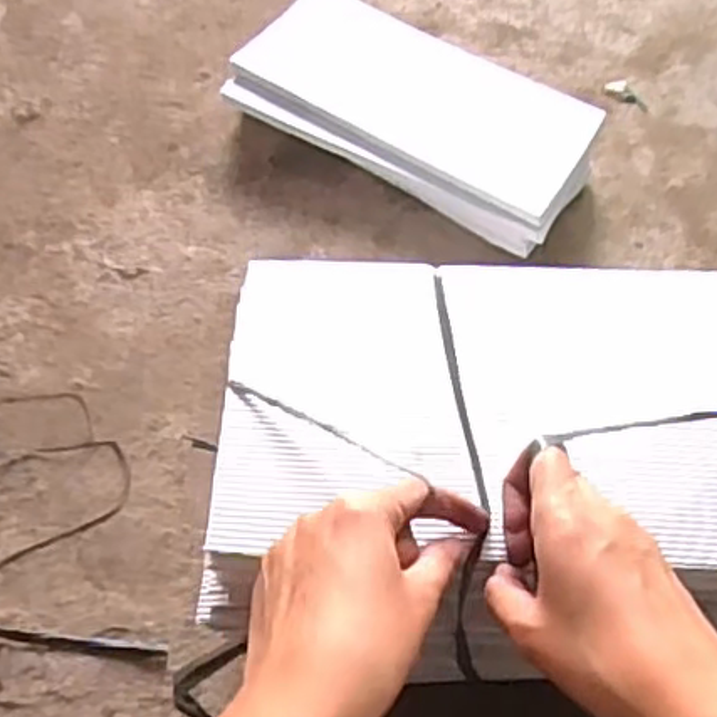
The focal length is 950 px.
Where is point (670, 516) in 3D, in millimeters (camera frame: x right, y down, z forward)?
(140, 70, 427)

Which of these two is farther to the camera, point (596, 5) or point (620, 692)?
point (596, 5)

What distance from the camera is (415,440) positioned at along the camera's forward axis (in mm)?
434

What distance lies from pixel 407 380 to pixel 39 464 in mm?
313

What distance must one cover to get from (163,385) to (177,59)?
1.075ft

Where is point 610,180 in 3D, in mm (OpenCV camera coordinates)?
(206, -146, 763)

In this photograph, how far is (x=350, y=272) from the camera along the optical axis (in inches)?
19.12

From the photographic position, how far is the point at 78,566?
61.8 centimetres

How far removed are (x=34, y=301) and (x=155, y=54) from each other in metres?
0.268

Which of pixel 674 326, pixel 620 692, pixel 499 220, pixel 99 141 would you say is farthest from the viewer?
pixel 99 141

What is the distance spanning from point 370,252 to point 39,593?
333 millimetres

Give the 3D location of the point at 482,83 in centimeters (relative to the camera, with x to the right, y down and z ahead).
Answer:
(10.3, -22.9, 77.4)

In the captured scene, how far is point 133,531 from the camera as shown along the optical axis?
630mm

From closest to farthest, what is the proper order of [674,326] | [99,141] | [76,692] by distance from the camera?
[674,326], [76,692], [99,141]

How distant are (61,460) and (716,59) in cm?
64.3

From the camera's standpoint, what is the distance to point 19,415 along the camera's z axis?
665 mm

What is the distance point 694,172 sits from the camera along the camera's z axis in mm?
765

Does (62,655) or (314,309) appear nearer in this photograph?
(314,309)

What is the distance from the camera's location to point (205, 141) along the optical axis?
78.7 cm

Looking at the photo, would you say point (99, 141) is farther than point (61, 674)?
Yes

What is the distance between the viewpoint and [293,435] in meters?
0.428

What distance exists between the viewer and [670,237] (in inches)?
28.93
